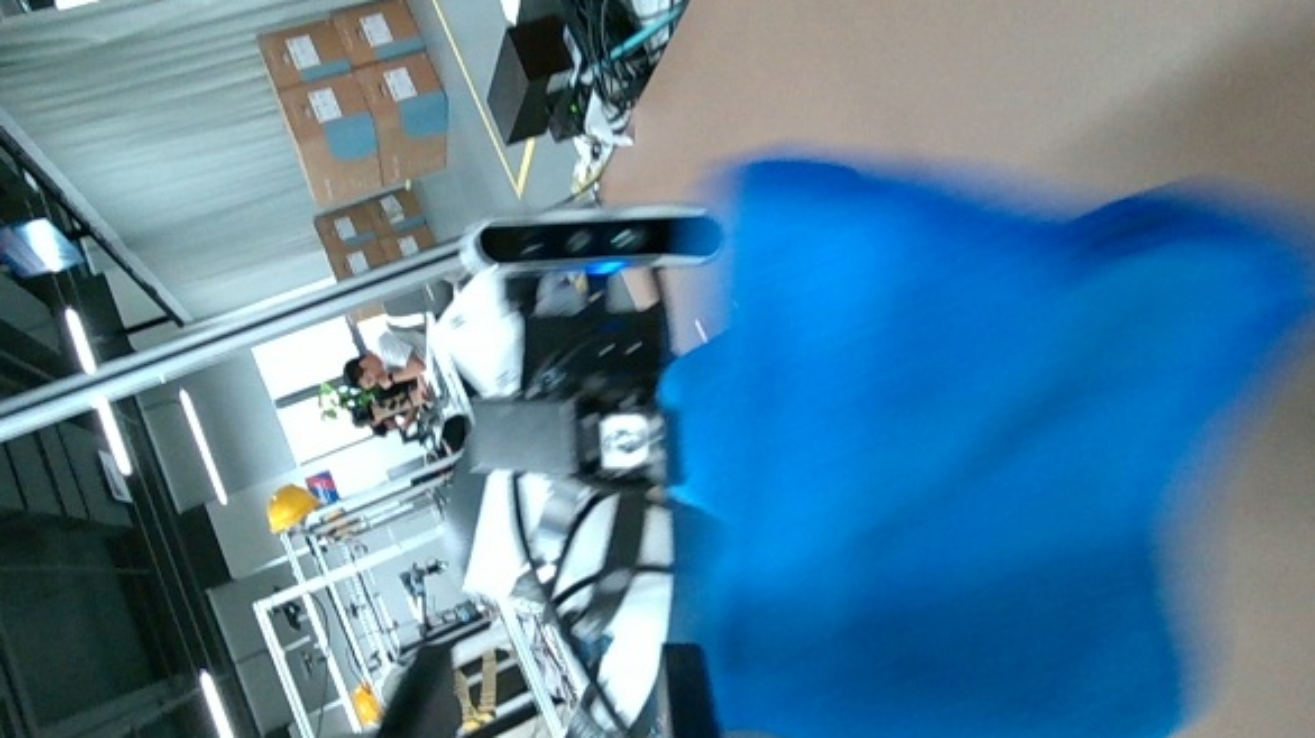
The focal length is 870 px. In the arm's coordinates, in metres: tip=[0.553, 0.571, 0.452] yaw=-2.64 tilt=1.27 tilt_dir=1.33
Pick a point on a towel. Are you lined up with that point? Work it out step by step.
Towel: pixel (945, 483)
Going straight down, the gripper lands at: (1261, 348)
Offset right in the image ≈ -0.010 m
Offset up in the image ≈ -0.016 m
Image right, in the arm's axes = (cos(yaw), sin(yaw)) = (cos(-2.64), sin(-2.64)) = (-0.877, -0.481)
Image up, in the arm's axes = (-sin(yaw), cos(yaw)) = (0.481, -0.877)
Move = offset right × image right + offset up × image up = -0.010 × (-0.877, -0.481) + (-0.016) × (0.481, -0.877) = (0.001, 0.019) m
Goal = tip + move = (0.553, 0.571) + (0.001, 0.019) = (0.554, 0.590) m
Length of the move = √(0.001² + 0.019²) = 0.019 m
Lined up (within 0.02 m)? 0.019 < 0.02, so yes
